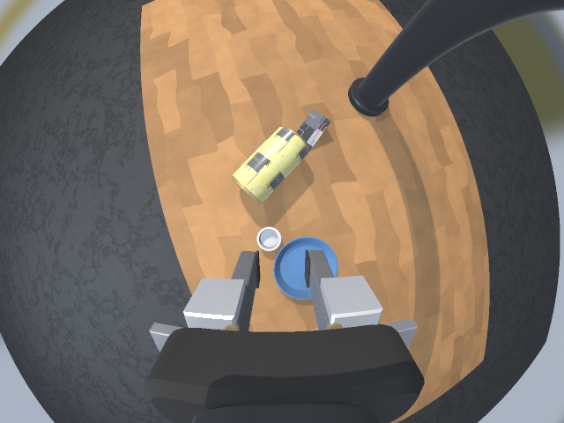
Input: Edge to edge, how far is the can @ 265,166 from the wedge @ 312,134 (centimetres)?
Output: 1 centimetre.
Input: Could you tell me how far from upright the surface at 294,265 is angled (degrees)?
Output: 90°.
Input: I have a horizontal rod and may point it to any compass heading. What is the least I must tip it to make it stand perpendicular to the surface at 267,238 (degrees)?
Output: 90°.
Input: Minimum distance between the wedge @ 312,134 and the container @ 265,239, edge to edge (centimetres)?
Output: 15 centimetres.
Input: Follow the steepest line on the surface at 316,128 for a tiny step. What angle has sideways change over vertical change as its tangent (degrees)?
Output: 63°.
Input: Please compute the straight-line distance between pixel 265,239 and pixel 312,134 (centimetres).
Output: 21 centimetres.
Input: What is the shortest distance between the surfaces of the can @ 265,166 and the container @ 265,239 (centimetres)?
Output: 4 centimetres.
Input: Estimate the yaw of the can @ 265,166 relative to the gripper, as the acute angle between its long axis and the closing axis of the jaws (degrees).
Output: 47°.
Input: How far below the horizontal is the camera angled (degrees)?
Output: 86°.
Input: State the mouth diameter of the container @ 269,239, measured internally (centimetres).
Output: 3 centimetres.
